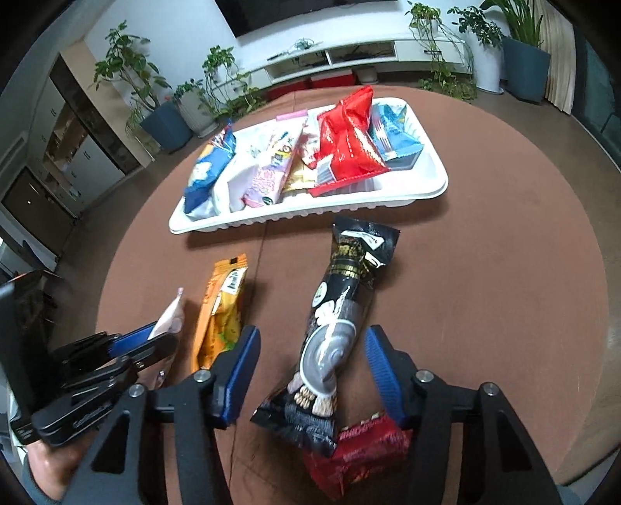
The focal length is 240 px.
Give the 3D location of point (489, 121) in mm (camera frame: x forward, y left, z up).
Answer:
(202, -237, 197)

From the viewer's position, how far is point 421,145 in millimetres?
176

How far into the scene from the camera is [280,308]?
0.17 meters

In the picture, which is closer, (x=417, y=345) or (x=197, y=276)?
(x=417, y=345)

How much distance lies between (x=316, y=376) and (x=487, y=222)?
166mm

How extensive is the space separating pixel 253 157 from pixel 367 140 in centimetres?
12.1

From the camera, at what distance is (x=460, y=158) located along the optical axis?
18.6 cm

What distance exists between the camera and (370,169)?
0.18m

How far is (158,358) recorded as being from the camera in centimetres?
14.5

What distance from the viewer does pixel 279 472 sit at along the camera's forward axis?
0.11m

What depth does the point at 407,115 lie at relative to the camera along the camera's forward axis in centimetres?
20.8

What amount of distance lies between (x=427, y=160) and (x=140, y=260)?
355 millimetres

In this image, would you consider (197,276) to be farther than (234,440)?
Yes

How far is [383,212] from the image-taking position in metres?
0.18

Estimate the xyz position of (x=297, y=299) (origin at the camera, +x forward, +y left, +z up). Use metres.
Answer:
(0.166, 0.010, -0.021)

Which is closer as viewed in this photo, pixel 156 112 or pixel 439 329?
pixel 439 329

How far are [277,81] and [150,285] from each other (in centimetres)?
179.0

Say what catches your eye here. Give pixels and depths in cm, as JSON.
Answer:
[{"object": "black packet", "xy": [342, 307], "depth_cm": 12.0}, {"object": "red packet", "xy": [361, 455], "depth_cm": 9.1}, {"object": "white packet", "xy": [171, 317], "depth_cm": 15.6}]
